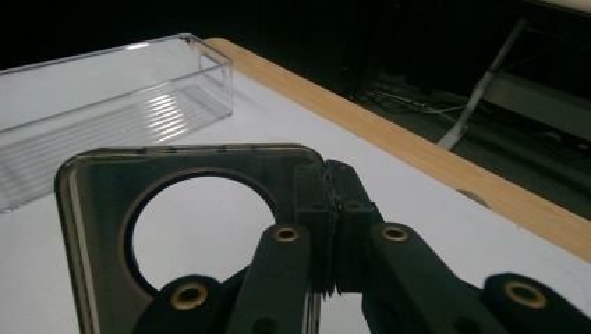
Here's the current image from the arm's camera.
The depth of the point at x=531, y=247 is 11.4 inches.
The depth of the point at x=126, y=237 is 3.8 inches.
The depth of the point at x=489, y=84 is 53.6 inches.
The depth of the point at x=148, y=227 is 10.3 inches.
